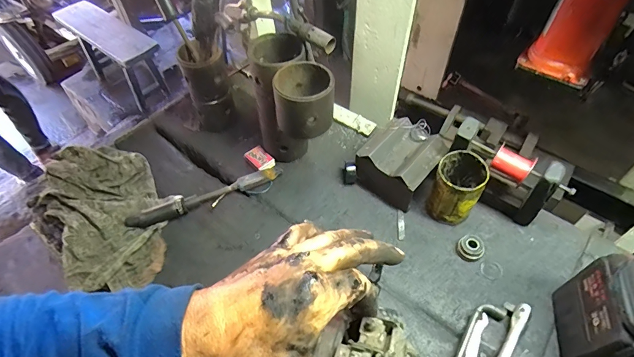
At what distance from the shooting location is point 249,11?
2.133 feet

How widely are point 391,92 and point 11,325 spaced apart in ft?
2.562

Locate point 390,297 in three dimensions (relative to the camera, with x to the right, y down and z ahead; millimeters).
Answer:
(115, 186, 574)

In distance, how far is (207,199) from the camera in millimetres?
674

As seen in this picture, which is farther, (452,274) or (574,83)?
(574,83)

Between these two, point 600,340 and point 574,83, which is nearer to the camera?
point 600,340

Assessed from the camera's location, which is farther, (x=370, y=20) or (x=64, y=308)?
(x=370, y=20)

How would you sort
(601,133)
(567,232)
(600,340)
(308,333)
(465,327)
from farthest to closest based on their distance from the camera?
1. (601,133)
2. (567,232)
3. (465,327)
4. (600,340)
5. (308,333)

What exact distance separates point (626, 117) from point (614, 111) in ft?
0.220

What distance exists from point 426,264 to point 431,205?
10.1 centimetres

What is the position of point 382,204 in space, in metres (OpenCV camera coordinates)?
(0.119, 0.047, 0.664)

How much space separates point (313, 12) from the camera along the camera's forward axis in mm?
2190

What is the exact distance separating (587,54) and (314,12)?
5.695ft

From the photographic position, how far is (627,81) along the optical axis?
81.54 inches

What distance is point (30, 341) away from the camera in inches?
9.42

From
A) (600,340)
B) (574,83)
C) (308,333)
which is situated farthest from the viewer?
(574,83)

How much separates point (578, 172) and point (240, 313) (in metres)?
1.055

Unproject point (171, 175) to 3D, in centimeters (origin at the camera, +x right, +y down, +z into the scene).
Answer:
(-29.5, -0.7, 74.3)

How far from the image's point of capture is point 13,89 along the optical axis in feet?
6.303

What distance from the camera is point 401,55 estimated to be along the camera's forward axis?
0.787 metres

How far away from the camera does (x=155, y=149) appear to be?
761 millimetres

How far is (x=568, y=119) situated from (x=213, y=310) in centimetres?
269.7

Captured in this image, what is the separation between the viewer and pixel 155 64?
257.5cm
